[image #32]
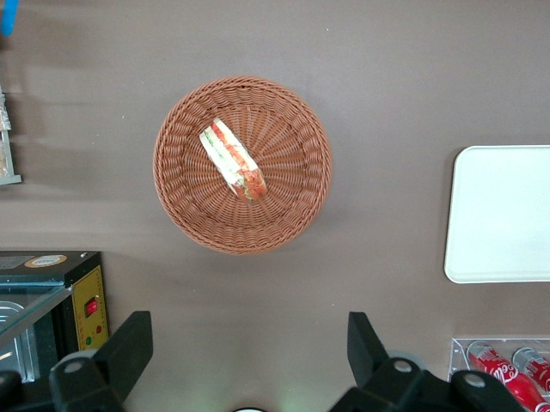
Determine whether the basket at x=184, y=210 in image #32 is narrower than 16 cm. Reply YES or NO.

NO.

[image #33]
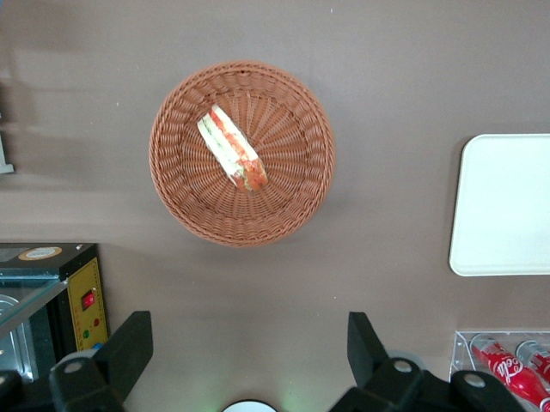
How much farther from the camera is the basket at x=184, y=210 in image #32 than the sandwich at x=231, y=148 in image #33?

10.5 cm.

